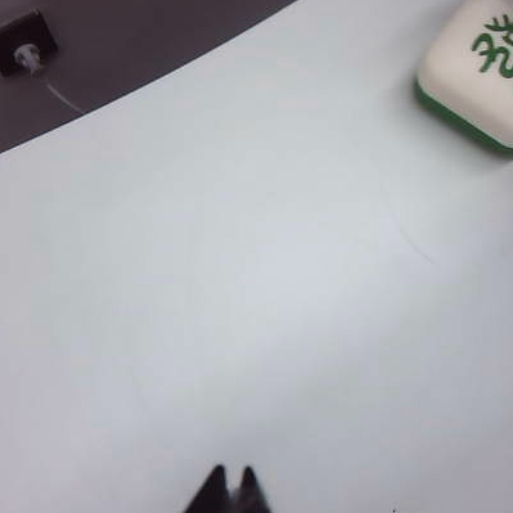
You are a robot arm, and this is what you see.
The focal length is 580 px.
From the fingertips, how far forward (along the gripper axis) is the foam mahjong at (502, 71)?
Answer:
36.5 centimetres.
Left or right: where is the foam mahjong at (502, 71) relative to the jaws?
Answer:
Right.
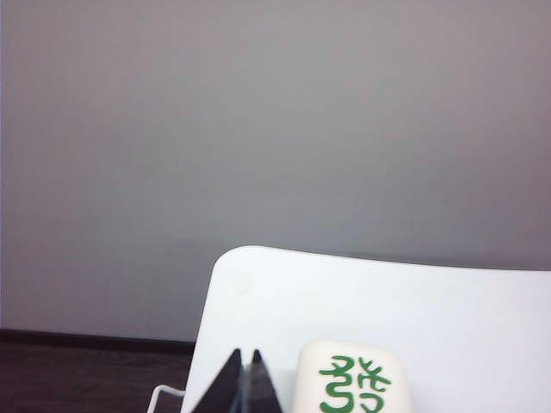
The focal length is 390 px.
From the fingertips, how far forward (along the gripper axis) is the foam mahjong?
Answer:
11.8 centimetres.
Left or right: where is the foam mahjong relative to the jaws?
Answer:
Right.
